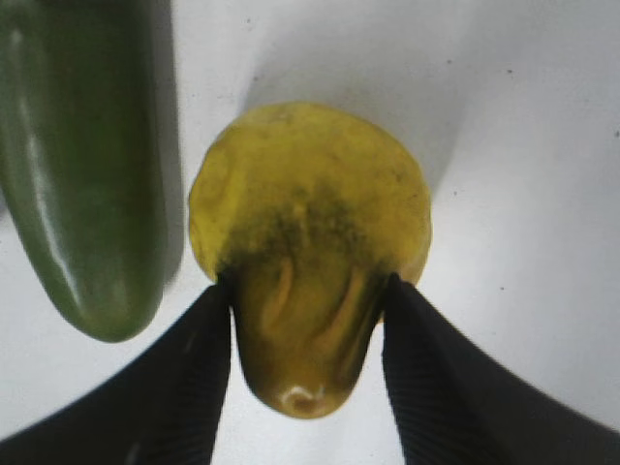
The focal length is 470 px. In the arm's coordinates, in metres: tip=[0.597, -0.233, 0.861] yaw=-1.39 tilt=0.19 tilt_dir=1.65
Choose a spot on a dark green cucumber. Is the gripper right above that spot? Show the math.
Dark green cucumber: pixel (82, 165)
Going straight down, the gripper lands at: (307, 314)
Gap right in the picture ≈ -0.072 m
Gap up in the picture ≈ 0.028 m
Picture right, in the arm's axes = (cos(yaw), sin(yaw)) = (cos(-1.39), sin(-1.39)) = (0.180, -0.984)
Picture up, in the arm's axes = (-sin(yaw), cos(yaw)) = (0.984, 0.180)
Move = gap right × picture right + gap up × picture up = -0.072 × (0.180, -0.984) + 0.028 × (0.984, 0.180) = (0.015, 0.076) m
Target = tip + move = (0.597, -0.233) + (0.015, 0.076) = (0.612, -0.157) m
Length of the move = √(0.015² + 0.076²) = 0.077 m
Lined up (within 0.02 m)? 0.077 ≥ 0.02, so no
